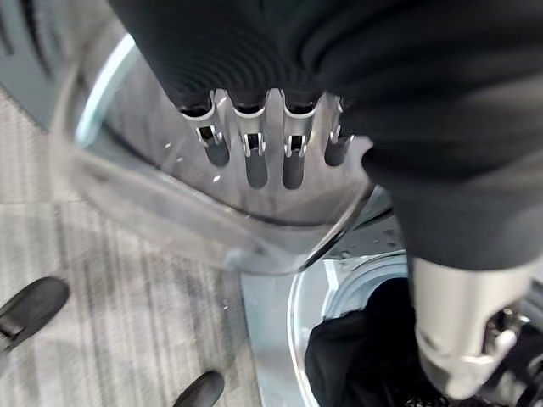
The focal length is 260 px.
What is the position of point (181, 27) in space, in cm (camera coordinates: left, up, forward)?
(2.2, 4.4, 6.0)

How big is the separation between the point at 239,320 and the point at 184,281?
17.1 centimetres

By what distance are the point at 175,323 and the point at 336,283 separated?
377 millimetres

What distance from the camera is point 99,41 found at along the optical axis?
0.16 metres

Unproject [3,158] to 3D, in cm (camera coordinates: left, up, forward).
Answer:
(50.9, 11.5, 48.8)

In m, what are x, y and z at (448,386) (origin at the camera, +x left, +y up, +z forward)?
(-0.077, -0.075, 0.120)

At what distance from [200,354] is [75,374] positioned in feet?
0.75

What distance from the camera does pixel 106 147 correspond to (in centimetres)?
20.1

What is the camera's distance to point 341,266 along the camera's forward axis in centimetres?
42.0

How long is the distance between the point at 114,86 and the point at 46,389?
0.56 metres

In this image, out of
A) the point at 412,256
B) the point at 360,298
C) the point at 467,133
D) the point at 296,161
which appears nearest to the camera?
the point at 467,133

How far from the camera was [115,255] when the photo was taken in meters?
0.55

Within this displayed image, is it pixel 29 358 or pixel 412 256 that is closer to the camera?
pixel 412 256

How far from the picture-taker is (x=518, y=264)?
0.07m

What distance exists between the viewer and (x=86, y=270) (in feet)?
1.71

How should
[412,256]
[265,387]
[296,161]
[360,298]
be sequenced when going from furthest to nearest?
[265,387] → [360,298] → [296,161] → [412,256]

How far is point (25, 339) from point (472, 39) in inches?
26.09

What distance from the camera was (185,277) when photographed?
24.43 inches

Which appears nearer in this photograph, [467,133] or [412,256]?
[467,133]

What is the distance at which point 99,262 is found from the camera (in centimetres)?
53.5

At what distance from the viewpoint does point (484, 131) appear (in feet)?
0.17

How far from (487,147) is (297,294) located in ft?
1.55

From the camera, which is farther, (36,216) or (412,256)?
(36,216)
